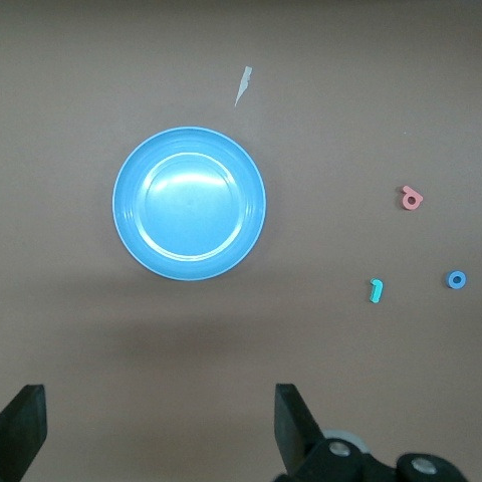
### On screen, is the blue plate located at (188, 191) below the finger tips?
No.

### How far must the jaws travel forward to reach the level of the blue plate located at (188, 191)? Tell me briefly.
I'd say 36.4cm.

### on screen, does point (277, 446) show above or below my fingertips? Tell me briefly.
In the photo, point (277, 446) is below the fingertips.

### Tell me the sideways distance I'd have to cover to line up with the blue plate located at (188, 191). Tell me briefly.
Best guess: 1.3cm right.

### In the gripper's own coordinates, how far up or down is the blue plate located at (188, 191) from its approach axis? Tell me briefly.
Shift 10.2cm up to line up.

